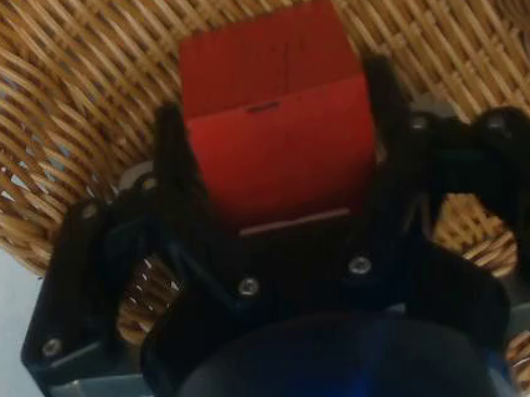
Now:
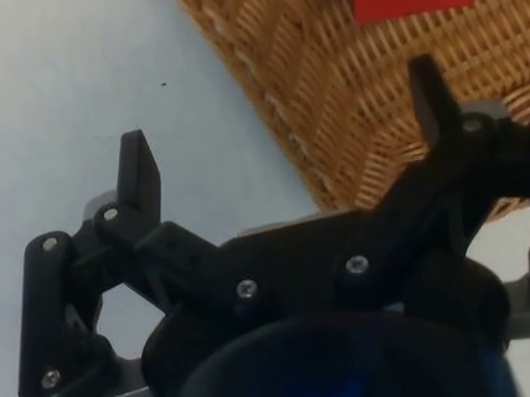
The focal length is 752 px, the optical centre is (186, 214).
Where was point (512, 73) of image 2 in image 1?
[458, 235]
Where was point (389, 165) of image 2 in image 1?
hidden
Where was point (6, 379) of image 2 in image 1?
out of view
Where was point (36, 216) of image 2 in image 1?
out of view
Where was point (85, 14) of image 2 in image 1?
out of view
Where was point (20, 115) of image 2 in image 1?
out of view
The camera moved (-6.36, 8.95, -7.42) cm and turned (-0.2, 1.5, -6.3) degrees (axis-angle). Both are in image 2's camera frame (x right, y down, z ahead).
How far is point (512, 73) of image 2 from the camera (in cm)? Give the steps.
Same point in image 1: (458, 235)
Lens distortion: small
Without the rotation = (458, 235) rotated by (0.2, -1.5, 6.3) degrees = (432, 261)
Parallax in y = 261 - 73 = 188 px
Pixels from centre = 261 - 214 = 47 px
Depth = (focal length × move down - pixels from centre × move ahead) / parallax = (752 × 8.95 - 47 × (-7.42)) / 188 = (6730.4 - (-348.74)) / 188 = 7079.14 / 188 = 37.7 cm
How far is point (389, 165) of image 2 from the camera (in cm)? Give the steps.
Same point in image 1: hidden, so can't triangulate
Depth by eye ≈ 40.7 cm
